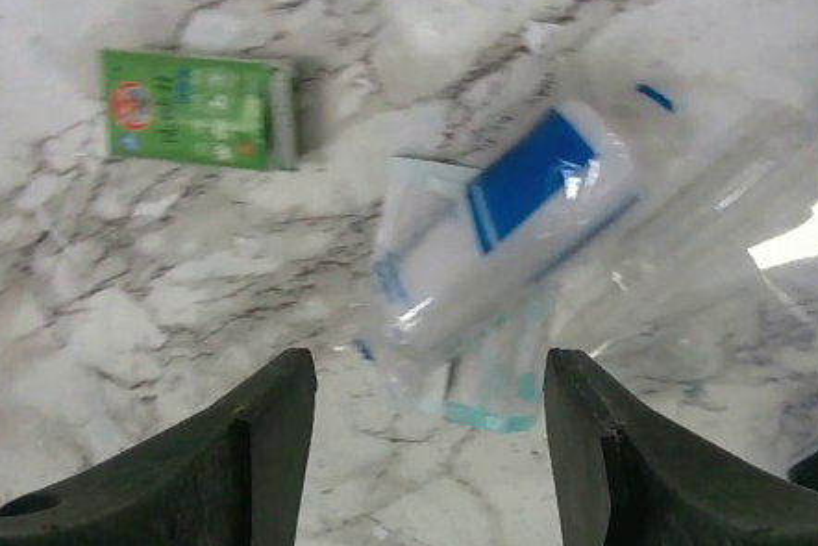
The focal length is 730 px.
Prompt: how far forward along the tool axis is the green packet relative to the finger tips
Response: ~0.099 m

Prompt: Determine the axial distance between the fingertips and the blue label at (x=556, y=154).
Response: ~0.066 m

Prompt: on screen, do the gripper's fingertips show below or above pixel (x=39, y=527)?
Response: Above

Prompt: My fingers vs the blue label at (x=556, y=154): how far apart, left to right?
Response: Right: 0.033 m

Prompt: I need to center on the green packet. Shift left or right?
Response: Left

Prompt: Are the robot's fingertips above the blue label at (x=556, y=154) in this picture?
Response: No

